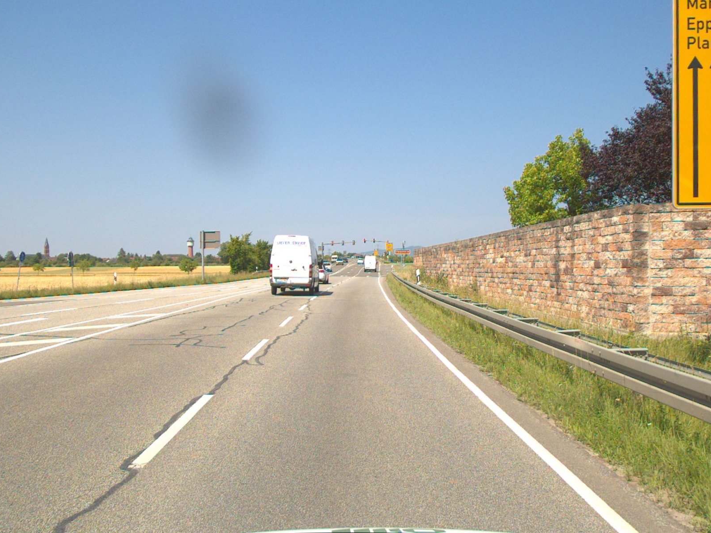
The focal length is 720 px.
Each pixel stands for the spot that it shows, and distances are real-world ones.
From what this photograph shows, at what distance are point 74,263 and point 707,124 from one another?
47219 mm

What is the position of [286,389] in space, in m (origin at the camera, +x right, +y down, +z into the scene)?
(-0.83, 1.42, 8.68)

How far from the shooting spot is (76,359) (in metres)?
10.9

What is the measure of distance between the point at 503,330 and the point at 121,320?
10.4 m

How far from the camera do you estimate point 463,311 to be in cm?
1588

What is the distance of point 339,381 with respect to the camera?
30.6 feet

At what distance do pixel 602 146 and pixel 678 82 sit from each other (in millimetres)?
11340

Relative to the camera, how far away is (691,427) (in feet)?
19.5

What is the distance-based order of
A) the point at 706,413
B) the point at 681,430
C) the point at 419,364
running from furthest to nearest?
the point at 419,364 > the point at 681,430 > the point at 706,413

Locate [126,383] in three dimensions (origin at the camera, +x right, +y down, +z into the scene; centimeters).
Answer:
(-282, 137, 885)

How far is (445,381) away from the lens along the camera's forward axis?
31.0 ft

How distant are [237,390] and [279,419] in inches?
64.1

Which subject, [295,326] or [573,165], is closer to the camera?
[295,326]

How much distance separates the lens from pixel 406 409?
301 inches

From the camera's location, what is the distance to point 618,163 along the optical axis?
62.7ft

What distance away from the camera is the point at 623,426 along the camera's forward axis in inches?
251

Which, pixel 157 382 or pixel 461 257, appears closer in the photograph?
pixel 157 382

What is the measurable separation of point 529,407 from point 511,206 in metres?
16.2

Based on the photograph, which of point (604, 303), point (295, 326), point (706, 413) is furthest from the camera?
point (295, 326)

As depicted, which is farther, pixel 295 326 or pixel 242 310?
pixel 242 310

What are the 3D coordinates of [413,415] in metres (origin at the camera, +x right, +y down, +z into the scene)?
(0.59, 1.45, 7.33)

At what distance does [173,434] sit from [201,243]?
7299 cm

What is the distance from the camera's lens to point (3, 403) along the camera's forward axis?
24.9 feet
